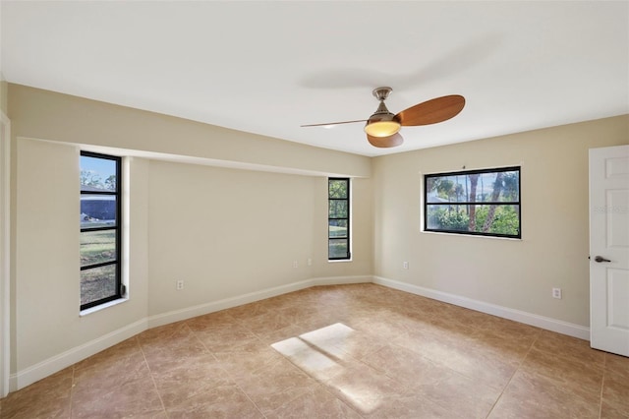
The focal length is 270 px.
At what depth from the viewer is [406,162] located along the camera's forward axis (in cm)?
488

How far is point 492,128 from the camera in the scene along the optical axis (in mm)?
3441

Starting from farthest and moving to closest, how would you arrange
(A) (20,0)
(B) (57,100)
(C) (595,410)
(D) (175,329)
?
1. (D) (175,329)
2. (B) (57,100)
3. (C) (595,410)
4. (A) (20,0)

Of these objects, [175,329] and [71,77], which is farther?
[175,329]

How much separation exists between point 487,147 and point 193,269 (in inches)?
177

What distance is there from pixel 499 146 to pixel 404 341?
2.92m

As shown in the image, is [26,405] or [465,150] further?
[465,150]

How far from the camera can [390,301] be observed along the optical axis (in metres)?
4.38

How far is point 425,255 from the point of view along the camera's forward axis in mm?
4652

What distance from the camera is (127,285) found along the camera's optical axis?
10.5 ft

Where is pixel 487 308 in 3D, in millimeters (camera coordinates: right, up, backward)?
(2468, -1405, -3908)

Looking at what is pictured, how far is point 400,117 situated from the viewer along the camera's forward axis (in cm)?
218

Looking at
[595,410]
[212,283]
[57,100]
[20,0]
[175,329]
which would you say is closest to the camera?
[20,0]

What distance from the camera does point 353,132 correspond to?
3586 mm

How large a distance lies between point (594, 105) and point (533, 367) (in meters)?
2.59

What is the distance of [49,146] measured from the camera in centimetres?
249

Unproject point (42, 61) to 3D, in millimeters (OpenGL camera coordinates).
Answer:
(-1898, 1033, -1919)

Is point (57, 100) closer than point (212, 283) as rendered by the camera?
Yes

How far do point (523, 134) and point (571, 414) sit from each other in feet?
10.1

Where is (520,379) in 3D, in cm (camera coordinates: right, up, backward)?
(181, -149, -241)

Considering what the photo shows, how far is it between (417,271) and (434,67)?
11.8ft

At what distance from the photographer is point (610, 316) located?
286 centimetres

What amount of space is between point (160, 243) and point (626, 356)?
5.27 meters
